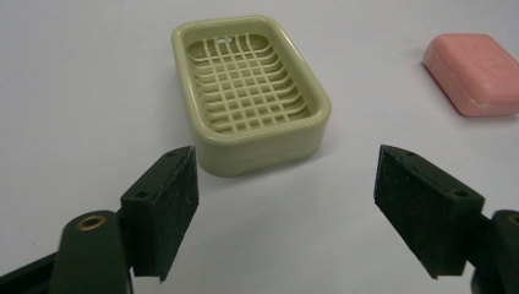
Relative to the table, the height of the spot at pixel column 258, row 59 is 1.6 cm.
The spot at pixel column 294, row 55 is 3.1 cm above the table.
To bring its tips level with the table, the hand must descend 4.9 cm.
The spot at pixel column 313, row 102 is 2.7 cm above the table.
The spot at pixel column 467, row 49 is 2.8 cm above the table.
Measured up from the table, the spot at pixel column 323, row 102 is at 3.2 cm.
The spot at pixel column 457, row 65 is 2.3 cm above the table.
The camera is 14.5 cm above the table.
